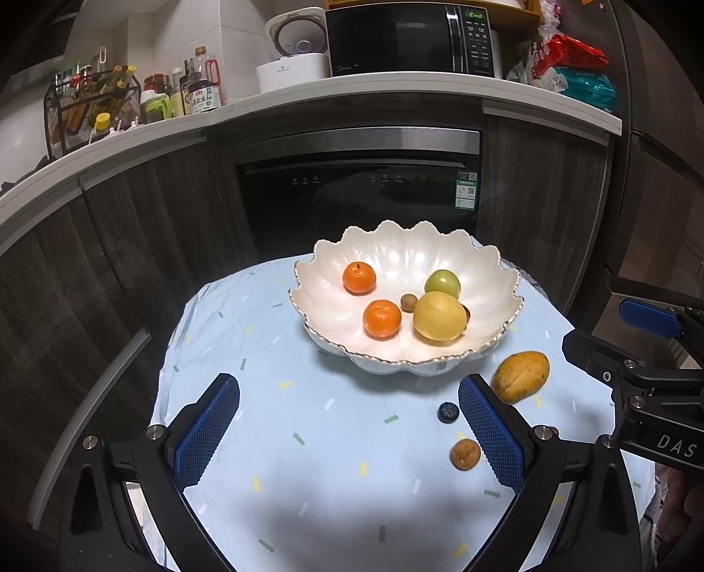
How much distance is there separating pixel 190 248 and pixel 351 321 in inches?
18.61

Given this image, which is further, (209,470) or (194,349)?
(194,349)

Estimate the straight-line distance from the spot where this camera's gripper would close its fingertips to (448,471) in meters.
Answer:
0.16

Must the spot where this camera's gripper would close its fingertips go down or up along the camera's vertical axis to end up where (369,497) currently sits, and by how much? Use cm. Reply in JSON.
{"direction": "down", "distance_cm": 12.9}

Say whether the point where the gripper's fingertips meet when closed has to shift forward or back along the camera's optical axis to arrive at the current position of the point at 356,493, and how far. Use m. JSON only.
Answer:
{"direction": "forward", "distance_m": 0.054}

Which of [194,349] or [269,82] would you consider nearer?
[194,349]

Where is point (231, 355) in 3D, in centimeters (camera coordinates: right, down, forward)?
(-15.0, 7.1, 31.6)

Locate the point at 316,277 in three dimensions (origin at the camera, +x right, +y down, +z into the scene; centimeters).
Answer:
(-4.5, -3.0, 36.9)

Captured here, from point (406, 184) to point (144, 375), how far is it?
713 millimetres

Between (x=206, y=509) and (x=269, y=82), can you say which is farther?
(x=269, y=82)

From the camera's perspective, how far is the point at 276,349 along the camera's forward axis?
32.5 centimetres

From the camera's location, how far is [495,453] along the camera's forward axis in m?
0.07

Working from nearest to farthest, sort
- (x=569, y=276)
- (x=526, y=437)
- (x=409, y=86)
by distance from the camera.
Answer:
(x=526, y=437), (x=409, y=86), (x=569, y=276)

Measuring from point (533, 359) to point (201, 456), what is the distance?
288 millimetres

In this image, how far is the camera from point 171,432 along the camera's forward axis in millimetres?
64

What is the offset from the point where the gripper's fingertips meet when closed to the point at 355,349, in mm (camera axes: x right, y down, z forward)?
(7, 22, 171)

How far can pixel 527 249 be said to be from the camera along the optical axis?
0.53 meters

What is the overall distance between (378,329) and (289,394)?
4.79 inches

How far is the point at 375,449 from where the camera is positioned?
0.22 metres

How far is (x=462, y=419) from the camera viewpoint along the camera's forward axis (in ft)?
0.75

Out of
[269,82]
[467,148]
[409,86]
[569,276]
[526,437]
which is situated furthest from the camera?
[269,82]

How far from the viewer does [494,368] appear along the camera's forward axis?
269 millimetres

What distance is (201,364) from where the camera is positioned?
0.994 ft

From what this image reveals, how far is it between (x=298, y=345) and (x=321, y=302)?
64 millimetres

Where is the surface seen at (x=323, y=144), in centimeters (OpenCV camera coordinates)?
(-5.7, -34.1, 52.4)

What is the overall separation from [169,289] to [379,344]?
49.9 cm

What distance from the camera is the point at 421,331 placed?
29.4 centimetres
